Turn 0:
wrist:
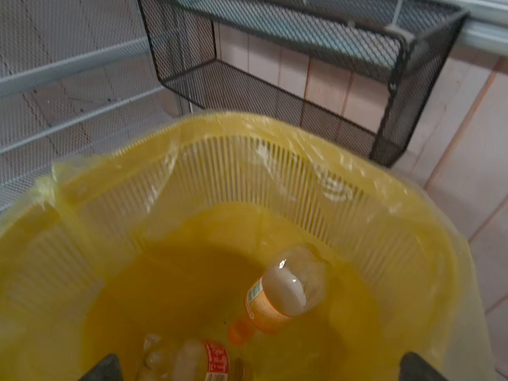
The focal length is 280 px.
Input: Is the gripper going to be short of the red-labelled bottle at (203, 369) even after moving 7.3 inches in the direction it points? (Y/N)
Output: N
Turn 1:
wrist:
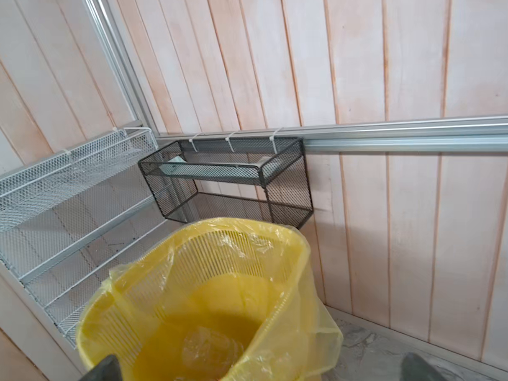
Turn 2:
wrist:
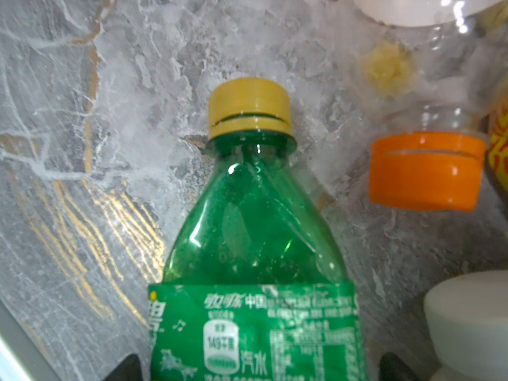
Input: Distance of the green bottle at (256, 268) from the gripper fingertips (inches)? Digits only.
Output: 1.4
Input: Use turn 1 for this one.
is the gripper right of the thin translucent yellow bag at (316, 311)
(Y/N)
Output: N
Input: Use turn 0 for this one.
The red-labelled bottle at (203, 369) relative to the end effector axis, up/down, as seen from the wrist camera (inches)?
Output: 7.6 down
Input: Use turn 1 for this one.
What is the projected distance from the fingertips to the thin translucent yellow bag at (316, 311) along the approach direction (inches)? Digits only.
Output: 7.4
